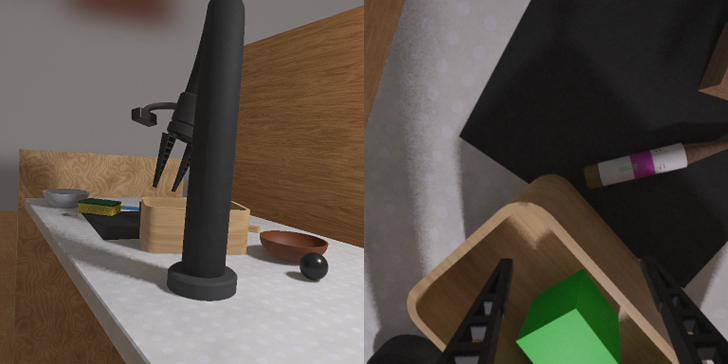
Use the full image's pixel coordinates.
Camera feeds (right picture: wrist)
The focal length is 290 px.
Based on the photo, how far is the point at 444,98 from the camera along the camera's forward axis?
0.236 meters

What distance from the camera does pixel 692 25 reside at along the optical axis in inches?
7.32

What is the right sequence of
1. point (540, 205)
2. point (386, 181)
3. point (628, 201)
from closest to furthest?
point (540, 205), point (628, 201), point (386, 181)

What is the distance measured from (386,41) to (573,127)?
3.795 ft

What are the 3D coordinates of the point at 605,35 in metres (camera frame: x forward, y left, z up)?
(0.199, -0.042, 0.102)

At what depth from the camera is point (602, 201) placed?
22.5cm

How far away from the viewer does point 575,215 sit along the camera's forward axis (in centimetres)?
18.4

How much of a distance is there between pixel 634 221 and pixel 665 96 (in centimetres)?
9.6

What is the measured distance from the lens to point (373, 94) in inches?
45.46

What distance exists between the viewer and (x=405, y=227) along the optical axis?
0.889 ft

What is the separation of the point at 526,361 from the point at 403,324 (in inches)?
5.65

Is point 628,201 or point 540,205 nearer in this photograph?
point 540,205

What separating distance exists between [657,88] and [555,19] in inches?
3.39

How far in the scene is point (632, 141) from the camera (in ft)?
0.690

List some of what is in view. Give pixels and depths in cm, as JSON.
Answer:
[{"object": "bin", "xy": [542, 273], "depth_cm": 24.7}, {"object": "marker", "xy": [651, 162], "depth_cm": 19.4}, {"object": "cube", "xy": [572, 332], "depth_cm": 19.3}]

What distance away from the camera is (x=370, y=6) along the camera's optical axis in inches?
42.50

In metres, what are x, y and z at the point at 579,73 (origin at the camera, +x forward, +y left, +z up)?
(0.208, -0.025, 0.079)
